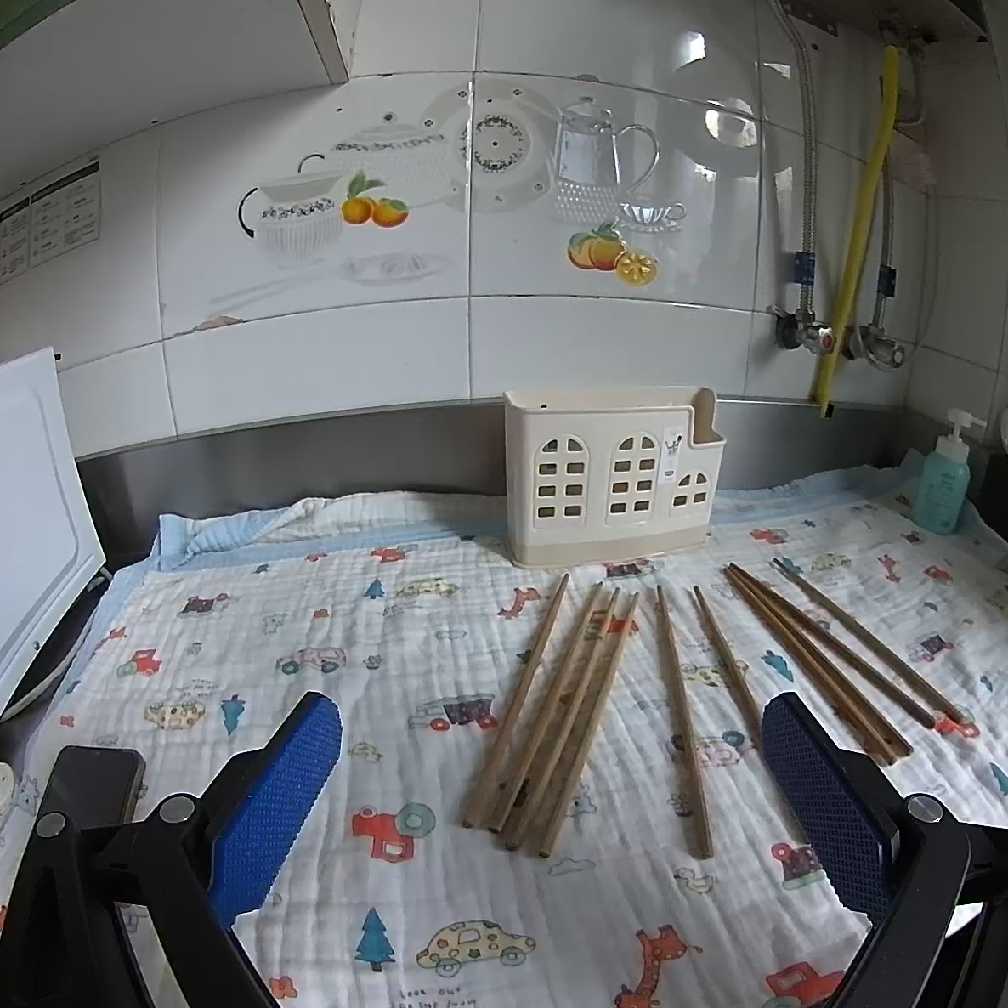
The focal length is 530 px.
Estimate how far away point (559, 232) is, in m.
0.461
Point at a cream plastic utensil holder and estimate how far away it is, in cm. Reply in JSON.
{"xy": [613, 473], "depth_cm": 42.6}
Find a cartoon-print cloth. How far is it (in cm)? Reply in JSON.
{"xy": [424, 953], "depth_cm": 17.5}
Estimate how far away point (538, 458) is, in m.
0.407
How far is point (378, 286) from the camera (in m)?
0.446
